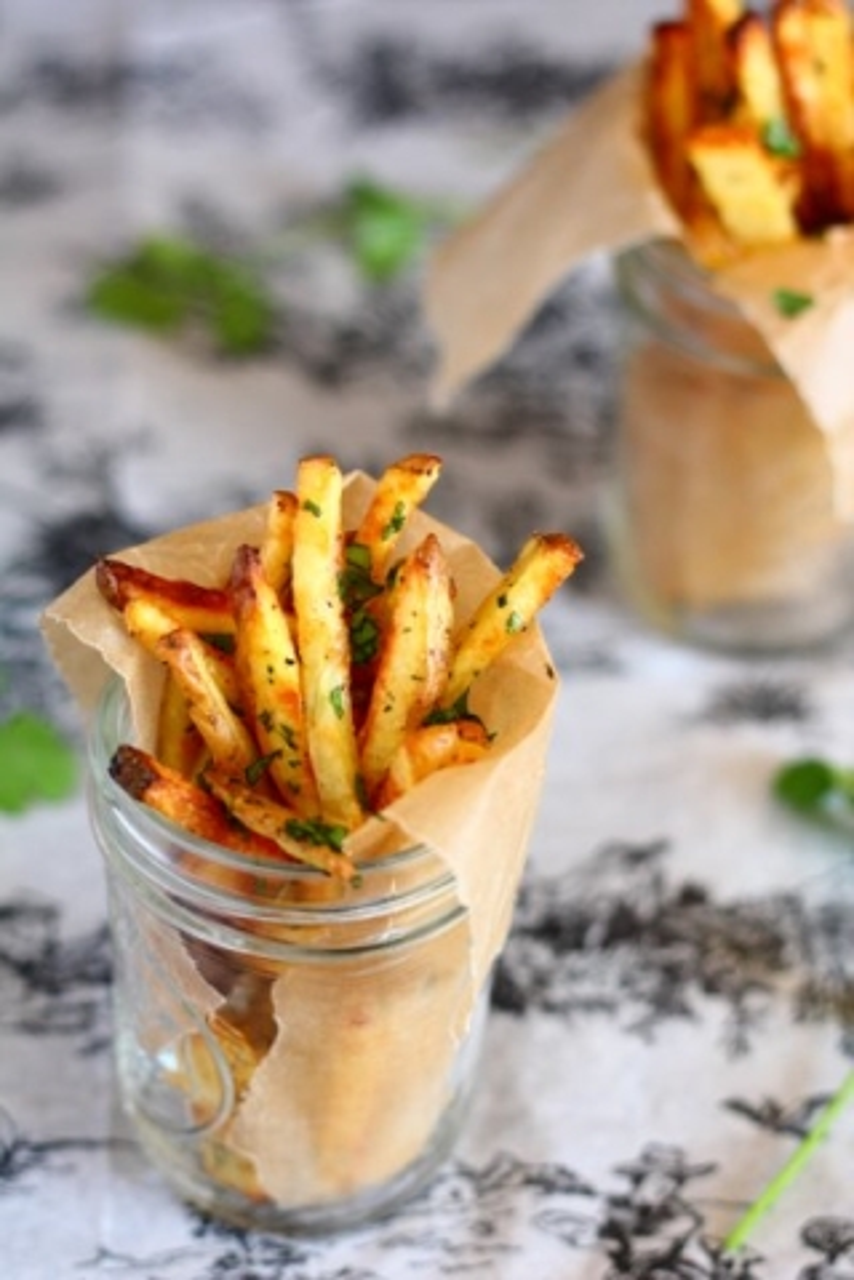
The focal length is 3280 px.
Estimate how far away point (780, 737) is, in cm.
74.5
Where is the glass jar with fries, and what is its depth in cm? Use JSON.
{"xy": [313, 838], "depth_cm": 56.0}
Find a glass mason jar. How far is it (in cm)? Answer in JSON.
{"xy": [284, 1014], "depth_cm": 57.9}
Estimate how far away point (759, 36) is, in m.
0.697
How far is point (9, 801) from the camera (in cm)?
68.8
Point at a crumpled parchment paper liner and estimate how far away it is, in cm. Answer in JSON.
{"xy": [326, 1001], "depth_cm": 58.0}
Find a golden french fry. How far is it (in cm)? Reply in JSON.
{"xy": [324, 638], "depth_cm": 56.9}
